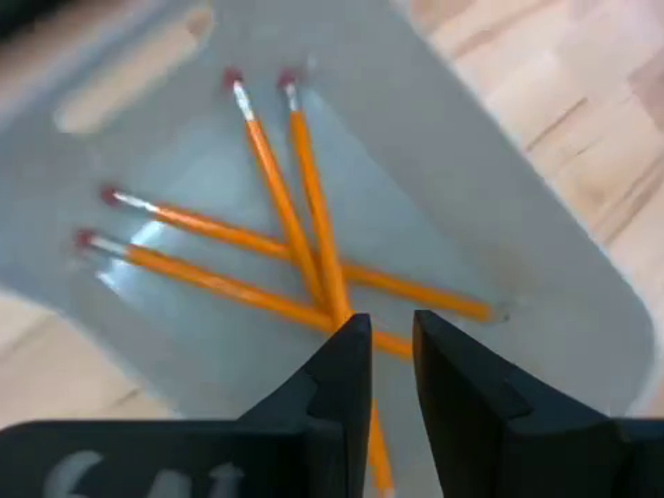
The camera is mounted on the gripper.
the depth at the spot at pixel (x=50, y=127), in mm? roughly 186 millimeters
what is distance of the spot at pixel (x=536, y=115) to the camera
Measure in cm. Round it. roughly 24 centimeters
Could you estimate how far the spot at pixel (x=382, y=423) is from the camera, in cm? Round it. roughly 21 centimeters
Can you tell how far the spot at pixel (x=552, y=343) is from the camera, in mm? roughly 188 millimeters
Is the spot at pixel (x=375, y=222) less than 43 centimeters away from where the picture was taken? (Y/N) Y
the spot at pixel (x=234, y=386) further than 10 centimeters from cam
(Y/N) Y
